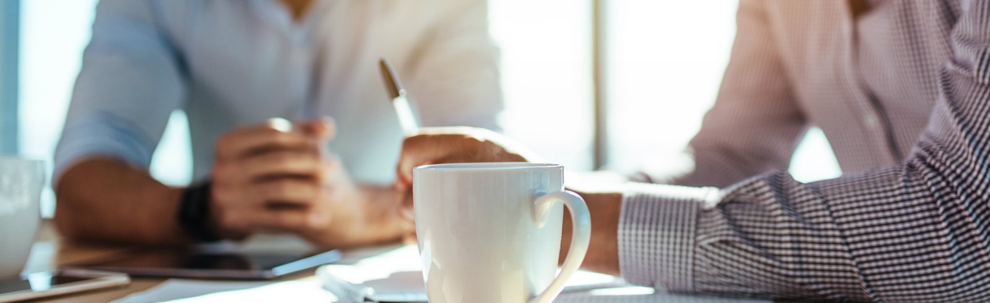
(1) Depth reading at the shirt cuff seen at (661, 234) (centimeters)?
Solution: Around 58.9 centimetres.
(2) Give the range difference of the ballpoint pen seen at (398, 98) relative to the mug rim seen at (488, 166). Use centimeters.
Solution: It's 21.0 centimetres deeper.
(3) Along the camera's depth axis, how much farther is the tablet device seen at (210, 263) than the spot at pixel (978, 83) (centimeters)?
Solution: 12.6 centimetres, approximately.
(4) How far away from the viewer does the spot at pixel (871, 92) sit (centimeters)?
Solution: It's 80.5 centimetres away.
